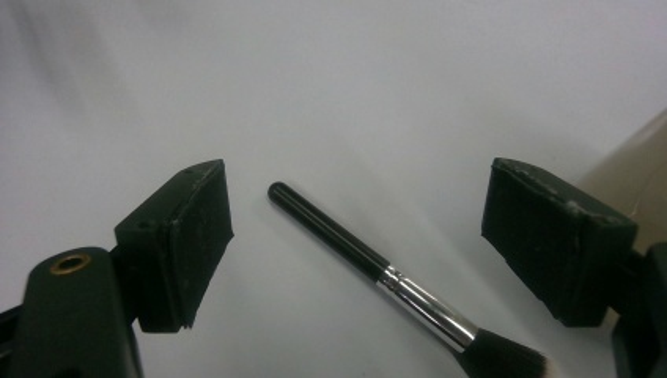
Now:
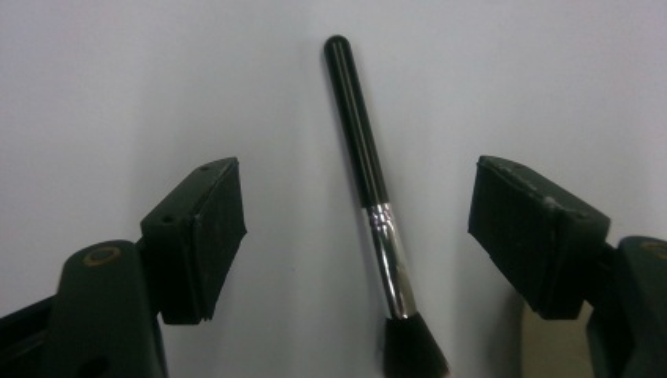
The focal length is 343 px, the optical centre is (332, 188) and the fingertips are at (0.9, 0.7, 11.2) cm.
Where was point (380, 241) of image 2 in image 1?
[406, 298]
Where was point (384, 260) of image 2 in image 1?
[424, 312]
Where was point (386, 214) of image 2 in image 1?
[396, 274]
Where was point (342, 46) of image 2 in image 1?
[280, 188]
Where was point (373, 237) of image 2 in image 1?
[401, 298]
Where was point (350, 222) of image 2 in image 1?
[372, 298]
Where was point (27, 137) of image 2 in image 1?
out of view
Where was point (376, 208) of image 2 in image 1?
[385, 274]
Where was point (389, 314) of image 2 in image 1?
[460, 348]
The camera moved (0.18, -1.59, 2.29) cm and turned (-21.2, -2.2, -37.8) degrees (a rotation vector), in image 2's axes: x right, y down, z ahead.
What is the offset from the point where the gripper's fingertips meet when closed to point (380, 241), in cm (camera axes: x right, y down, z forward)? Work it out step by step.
Same point in image 1: (406, 298)
Lens distortion: small
With the camera's turn undone = (406, 298) rotated by (21.2, 2.2, 37.8) degrees = (375, 201)
Disparity in y = 201 - 241 = -40 px
Pixels from centre = 201 - 188 = 13 px
Depth = (focal length * move down - pixels from centre * move ahead) / disparity = (343 * (-1.59) - 13 * 2.29) / (-40) = (-545.37 - 29.77) / (-40) = -575.14 / (-40) = 14.4 cm
Right of the camera = (x - centre x) * depth / focal length = (380 - 332) * 14.4 / 343 = 2.0 cm
Down from the camera = (y - centre y) * depth / focal length = (241 - 188) * 14.4 / 343 = 2.2 cm
Offset = (right, down, depth) - fingertips = (2.0, 2.2, 14.4) - (0.9, 0.7, 11.2) = (1.1, 1.5, 3.2) cm
Would the fingertips close on that exact spot? no
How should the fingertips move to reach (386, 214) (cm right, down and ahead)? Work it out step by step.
Same point in image 1: (396, 274)
Lens distortion: small
With the camera's turn undone = (396, 274) rotated by (21.2, 2.2, 37.8) degrees = (382, 179)
Disparity in y = 179 - 214 = -35 px
Pixels from centre = 179 - 188 = -9 px
Depth = (focal length * move down - pixels from centre * move ahead) / disparity = (343 * (-1.59) - (-9) * 2.29) / (-35) = (-545.37 - (-20.61)) / (-35) = -524.76 / (-35) = 15.0 cm
Right of the camera = (x - centre x) * depth / focal length = (386 - 332) * 15.0 / 343 = 2.4 cm
Down from the camera = (y - centre y) * depth / focal length = (214 - 188) * 15.0 / 343 = 1.1 cm
Offset = (right, down, depth) - fingertips = (2.4, 1.1, 15.0) - (0.9, 0.7, 11.2) = (1.5, 0.4, 3.8) cm
Would the fingertips close on that exact spot? no
